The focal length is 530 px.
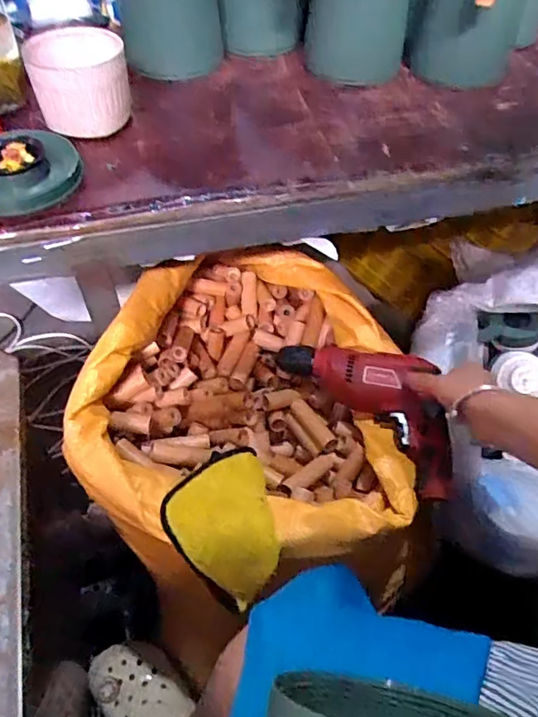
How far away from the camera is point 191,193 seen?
55.8 cm

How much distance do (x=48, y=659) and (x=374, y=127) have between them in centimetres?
86.9

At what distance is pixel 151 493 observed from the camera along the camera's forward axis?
54.0 cm

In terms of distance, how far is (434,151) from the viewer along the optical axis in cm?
61.7

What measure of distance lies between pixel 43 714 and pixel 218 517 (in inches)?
16.56

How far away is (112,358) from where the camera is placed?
591 mm

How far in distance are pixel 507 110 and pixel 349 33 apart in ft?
0.98

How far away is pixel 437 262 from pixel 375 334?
52.0 centimetres

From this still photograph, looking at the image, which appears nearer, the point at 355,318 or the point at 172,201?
the point at 172,201

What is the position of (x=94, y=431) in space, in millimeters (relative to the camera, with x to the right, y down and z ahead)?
(-179, 75, 547)

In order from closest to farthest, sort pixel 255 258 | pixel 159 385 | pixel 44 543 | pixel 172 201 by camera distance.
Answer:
1. pixel 172 201
2. pixel 159 385
3. pixel 255 258
4. pixel 44 543

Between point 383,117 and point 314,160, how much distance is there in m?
0.14

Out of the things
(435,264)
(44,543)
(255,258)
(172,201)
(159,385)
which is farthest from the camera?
(435,264)

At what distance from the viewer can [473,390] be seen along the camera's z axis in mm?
514

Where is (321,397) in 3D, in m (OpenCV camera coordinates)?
(0.069, 0.052, 0.700)

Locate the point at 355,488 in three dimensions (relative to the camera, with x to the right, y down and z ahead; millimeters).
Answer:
(103, 155, 634)

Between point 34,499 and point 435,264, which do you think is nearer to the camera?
point 34,499

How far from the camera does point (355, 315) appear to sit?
28.08 inches

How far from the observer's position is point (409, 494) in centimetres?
55.7

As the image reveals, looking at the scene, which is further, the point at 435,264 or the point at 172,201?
the point at 435,264

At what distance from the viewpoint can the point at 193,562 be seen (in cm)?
51.5

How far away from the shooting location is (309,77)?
2.391 ft

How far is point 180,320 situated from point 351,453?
30.6cm
